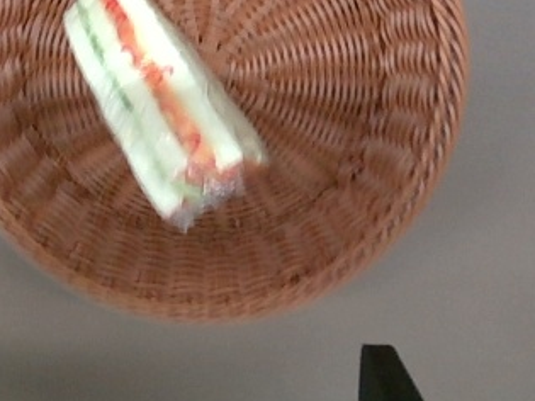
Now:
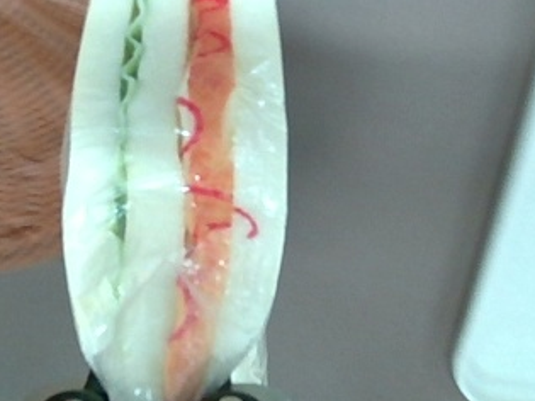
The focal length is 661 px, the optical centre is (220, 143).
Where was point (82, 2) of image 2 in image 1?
[315, 89]
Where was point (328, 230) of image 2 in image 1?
[521, 233]
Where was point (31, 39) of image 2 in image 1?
[276, 125]
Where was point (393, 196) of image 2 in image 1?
out of view
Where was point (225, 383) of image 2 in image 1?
on the gripper
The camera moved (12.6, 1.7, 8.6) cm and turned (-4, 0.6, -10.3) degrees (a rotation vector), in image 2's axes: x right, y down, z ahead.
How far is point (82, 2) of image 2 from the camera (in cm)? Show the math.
Same point in image 1: (315, 89)
Lens distortion: small
With the camera's turn undone = (315, 89) rotated by (4, -0.6, 10.3) degrees = (321, 60)
Parallax in x = 321 - 82 = 239 px
Pixels from centre = 321 - 220 = 101 px
Depth = (focal length * move right - pixels from centre * move ahead) / parallax = (661 * 12.6 - 101 * 8.6) / 239 = (8328.6 - 868.6) / 239 = 7460 / 239 = 31.2 cm
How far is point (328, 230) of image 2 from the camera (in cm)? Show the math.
Same point in image 1: (521, 233)
Lens distortion: small
With the camera's turn undone = (521, 233) rotated by (4, -0.6, 10.3) degrees = (493, 237)
Parallax in x = 493 - 328 = 165 px
Pixels from centre = 493 - 220 = 273 px
Depth = (focal length * move right - pixels from centre * move ahead) / parallax = (661 * 12.6 - 273 * 8.6) / 165 = (8328.6 - 2347.8) / 165 = 5980.8 / 165 = 36.2 cm
